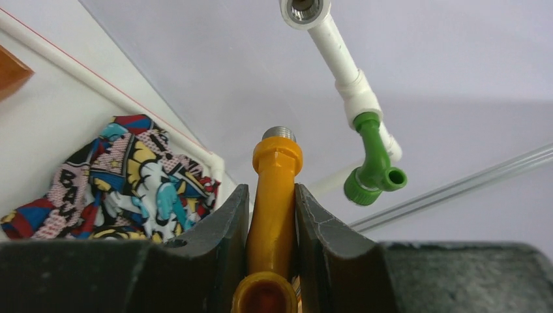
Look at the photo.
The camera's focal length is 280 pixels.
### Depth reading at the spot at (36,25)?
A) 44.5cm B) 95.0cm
A

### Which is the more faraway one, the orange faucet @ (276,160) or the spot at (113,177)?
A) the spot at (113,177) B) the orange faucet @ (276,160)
A

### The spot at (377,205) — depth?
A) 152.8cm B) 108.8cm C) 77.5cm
C

